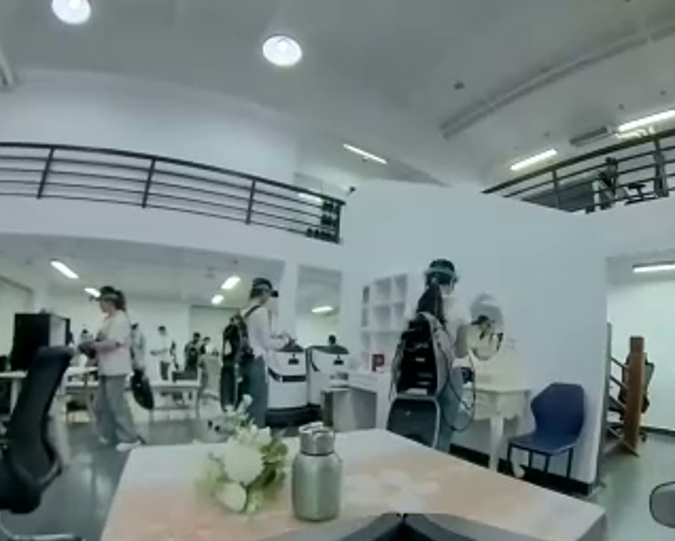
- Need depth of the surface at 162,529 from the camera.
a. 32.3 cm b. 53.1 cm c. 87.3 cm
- a.
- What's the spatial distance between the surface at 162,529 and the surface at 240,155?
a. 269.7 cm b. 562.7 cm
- b.
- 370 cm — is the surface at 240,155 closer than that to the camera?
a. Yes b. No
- b.
